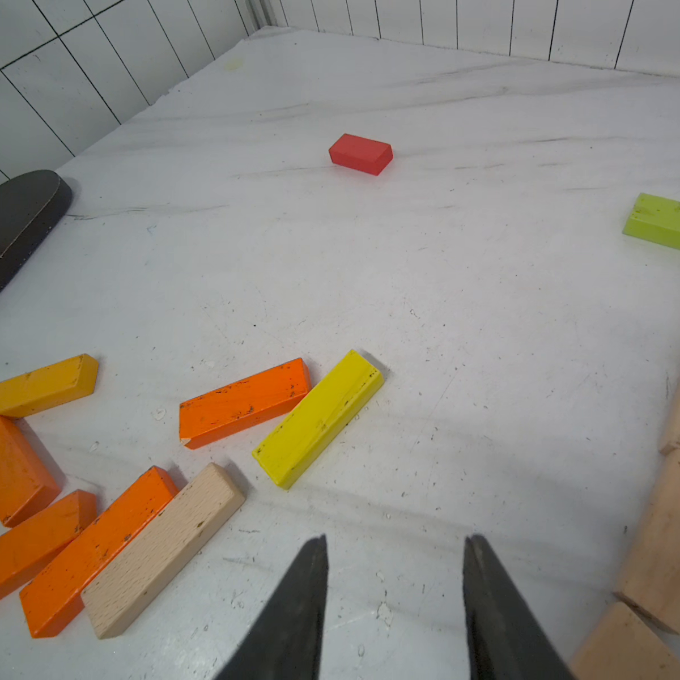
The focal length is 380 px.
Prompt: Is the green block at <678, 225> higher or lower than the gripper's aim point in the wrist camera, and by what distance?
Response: Approximately 3.5 cm up.

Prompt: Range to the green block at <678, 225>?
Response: The camera is 26.9 cm from the green block at <678, 225>.

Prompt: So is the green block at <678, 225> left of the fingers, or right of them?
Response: I'd say right.

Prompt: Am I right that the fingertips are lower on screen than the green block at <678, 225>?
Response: Yes.

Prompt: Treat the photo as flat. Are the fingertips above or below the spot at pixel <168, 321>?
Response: In the photo, the fingertips are below the spot at pixel <168, 321>.

